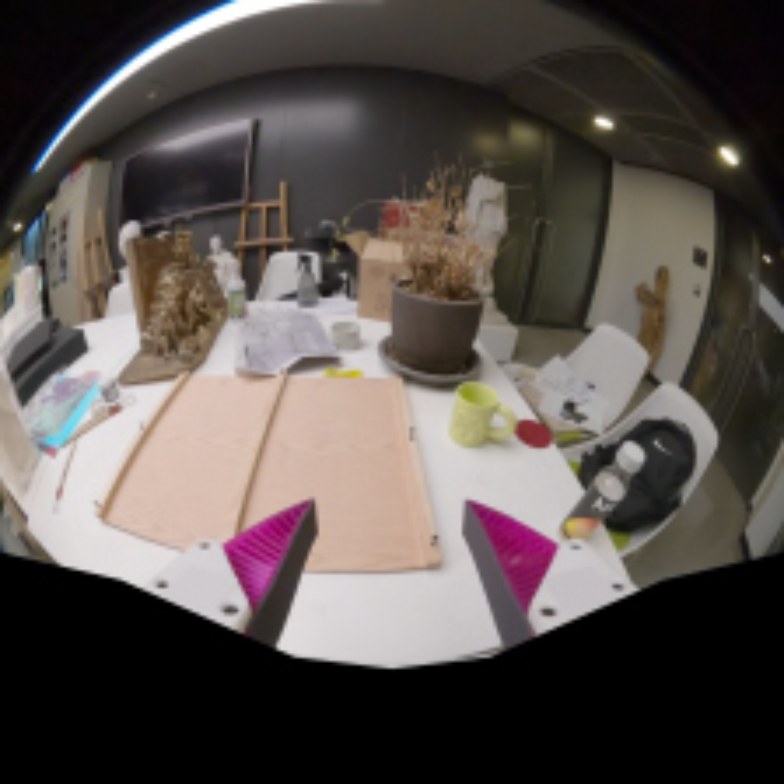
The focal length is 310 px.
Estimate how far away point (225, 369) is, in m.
0.71
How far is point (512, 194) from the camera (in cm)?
250.3
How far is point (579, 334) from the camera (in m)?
3.49
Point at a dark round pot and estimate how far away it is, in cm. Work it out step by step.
Pixel: (428, 337)
Edges: (393, 325), (473, 339)
Size in pixels = sqrt((473 - 393)^2 + (339 - 325)^2) = 81 px
Real size ≈ 18.7 cm
Distance = focal length * real size / size in pixels = 310 * 18.7 / 81 = 71.6 cm
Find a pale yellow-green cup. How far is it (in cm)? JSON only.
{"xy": [474, 407], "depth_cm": 50.4}
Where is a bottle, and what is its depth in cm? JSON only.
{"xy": [607, 488], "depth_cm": 30.9}
